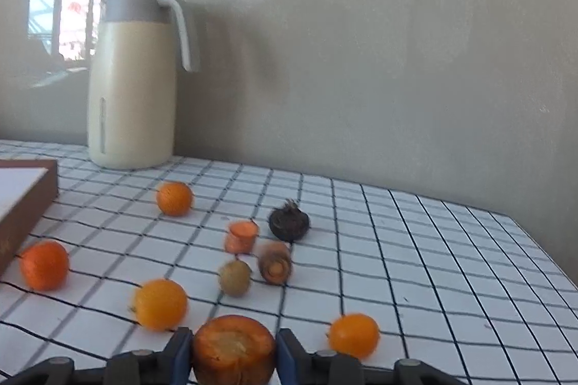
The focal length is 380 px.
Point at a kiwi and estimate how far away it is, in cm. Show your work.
Position in the image: (235, 277)
Edges: (233, 297), (235, 258)
Size in the image = √((235 − 233)² + (297 − 258)²) = 39 px
Physical size ≈ 2.9 cm
Distance = focal length × physical size ÷ size in the image = 380 × 2.9 ÷ 39 = 28.3 cm
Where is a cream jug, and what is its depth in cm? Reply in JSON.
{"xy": [134, 87], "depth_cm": 48.1}
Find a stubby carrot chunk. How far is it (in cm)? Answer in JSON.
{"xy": [234, 354], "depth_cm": 11.9}
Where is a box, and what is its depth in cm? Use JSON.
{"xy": [7, 232], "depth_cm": 28.7}
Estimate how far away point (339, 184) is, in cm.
56.8
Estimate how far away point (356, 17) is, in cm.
49.5
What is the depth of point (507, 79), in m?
0.47
